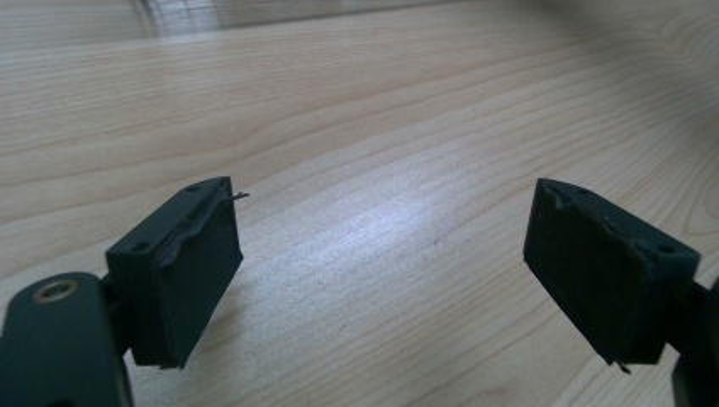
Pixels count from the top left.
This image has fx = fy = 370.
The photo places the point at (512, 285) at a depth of 5.6 inches.
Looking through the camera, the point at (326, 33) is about 7.6 inches away.
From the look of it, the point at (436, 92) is 7.5 inches from the camera.
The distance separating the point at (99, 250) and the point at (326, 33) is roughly 5.7 inches.
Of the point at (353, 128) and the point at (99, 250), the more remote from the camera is the point at (353, 128).
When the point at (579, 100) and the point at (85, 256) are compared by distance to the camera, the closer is the point at (85, 256).
